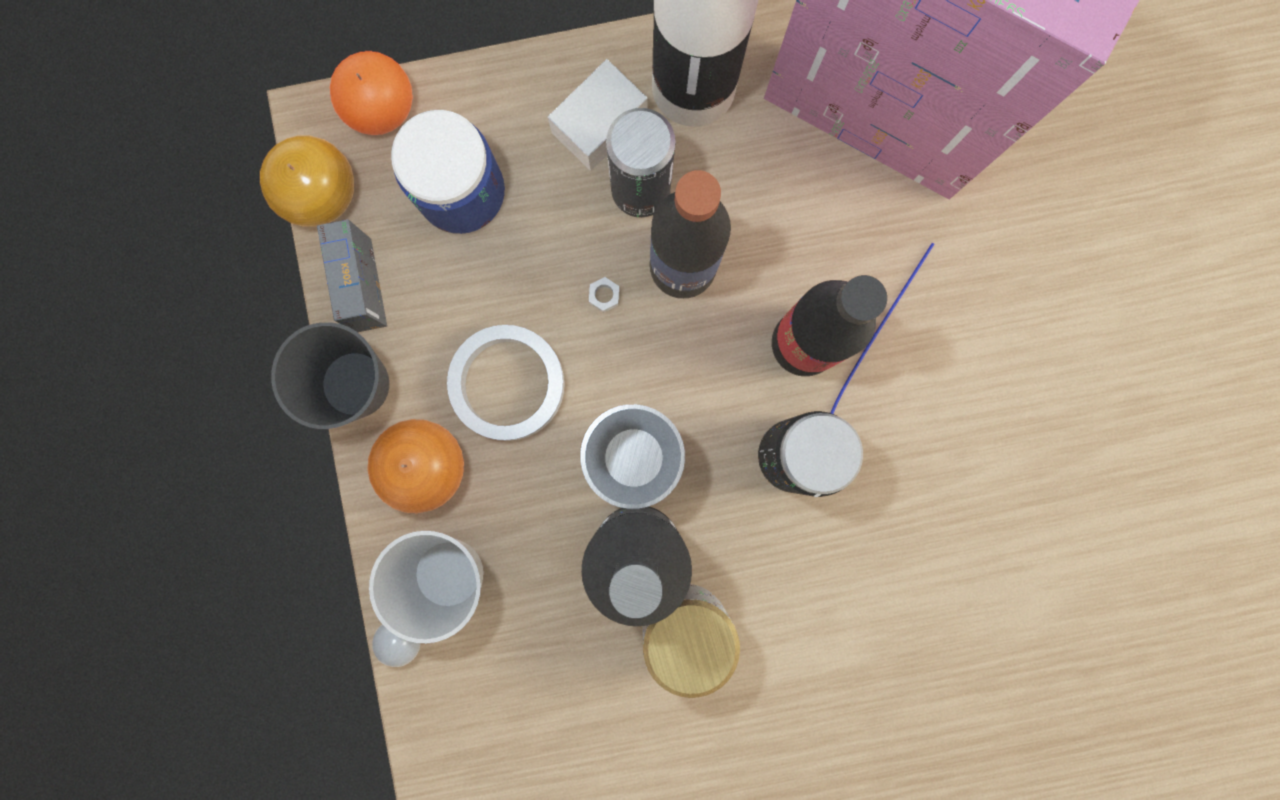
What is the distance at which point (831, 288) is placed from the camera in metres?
0.704

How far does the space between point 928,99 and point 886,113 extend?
0.192 ft

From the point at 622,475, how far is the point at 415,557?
190mm

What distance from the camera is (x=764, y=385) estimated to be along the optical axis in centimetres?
86.6

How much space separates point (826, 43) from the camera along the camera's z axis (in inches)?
28.81

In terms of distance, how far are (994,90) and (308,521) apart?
1231 mm

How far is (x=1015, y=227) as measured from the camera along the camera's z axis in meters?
0.875

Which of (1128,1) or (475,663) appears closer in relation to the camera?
(1128,1)

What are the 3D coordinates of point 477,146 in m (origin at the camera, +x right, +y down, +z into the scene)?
(-0.129, -0.201, 0.775)

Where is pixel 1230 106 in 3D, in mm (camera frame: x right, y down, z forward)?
(533, -265, 883)

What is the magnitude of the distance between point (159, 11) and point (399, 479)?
122.7 cm

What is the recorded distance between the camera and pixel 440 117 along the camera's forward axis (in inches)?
30.56

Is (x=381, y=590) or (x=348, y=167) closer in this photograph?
(x=381, y=590)

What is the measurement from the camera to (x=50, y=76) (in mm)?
1596

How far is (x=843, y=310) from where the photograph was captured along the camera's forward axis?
642mm

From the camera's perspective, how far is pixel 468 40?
160.0cm

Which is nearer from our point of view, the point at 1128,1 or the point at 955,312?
the point at 1128,1
